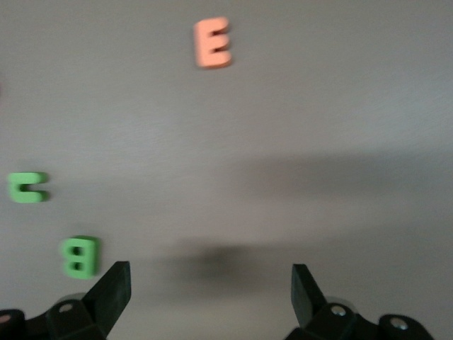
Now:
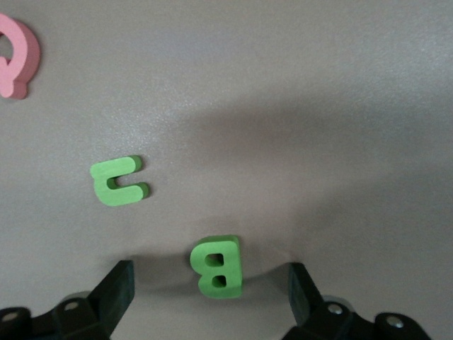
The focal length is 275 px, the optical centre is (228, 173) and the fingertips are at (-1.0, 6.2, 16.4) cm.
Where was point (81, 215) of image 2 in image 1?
out of view
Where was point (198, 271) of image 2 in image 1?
[62, 257]
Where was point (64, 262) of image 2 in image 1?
out of view
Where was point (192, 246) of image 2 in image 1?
[63, 240]
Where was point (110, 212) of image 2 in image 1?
[18, 206]
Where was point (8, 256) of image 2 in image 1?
out of view
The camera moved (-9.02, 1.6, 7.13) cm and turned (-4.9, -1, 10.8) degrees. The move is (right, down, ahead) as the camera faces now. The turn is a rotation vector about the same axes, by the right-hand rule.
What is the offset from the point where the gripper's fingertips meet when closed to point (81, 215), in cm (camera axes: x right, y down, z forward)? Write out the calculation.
Match in image 1: out of view, so can't triangulate
Estimated depth ~ 14.7 cm
Right of the camera = (x - centre x) * depth / focal length = (81 - 228) * 14.7 / 275 = -7.9 cm
Down from the camera = (y - centre y) * depth / focal length = (215 - 173) * 14.7 / 275 = 2.2 cm
Offset = (right, down, depth) - fingertips = (-7.9, 2.2, 14.7) - (-1.0, 6.2, 16.4) = (-6.9, -4.0, -1.7) cm
Is that point where the fingertips would close? no
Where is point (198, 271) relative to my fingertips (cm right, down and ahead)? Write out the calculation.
Match in image 1: (62, 257)
Lens distortion: small
With the camera's turn undone = (62, 257) rotated by (4.9, 1, -10.8) degrees = (88, 259)
Disparity in x = 88 - 198 = -110 px
Pixels from centre = 88 - 228 = -140 px
Depth = (focal length * move right - pixels from centre * move ahead) / disparity = (275 * (-9.02) - (-140) * 7.13) / (-110) = (-2480.5 - (-998.2)) / (-110) = -1482.3 / (-110) = 13.5 cm
Right of the camera = (x - centre x) * depth / focal length = (198 - 228) * 13.5 / 275 = -1.5 cm
Down from the camera = (y - centre y) * depth / focal length = (271 - 173) * 13.5 / 275 = 4.8 cm
Offset = (right, down, depth) - fingertips = (-1.5, 4.8, 13.5) - (-1.0, 6.2, 16.4) = (-0.5, -1.4, -2.9) cm
Is that point where the fingertips would close? maybe
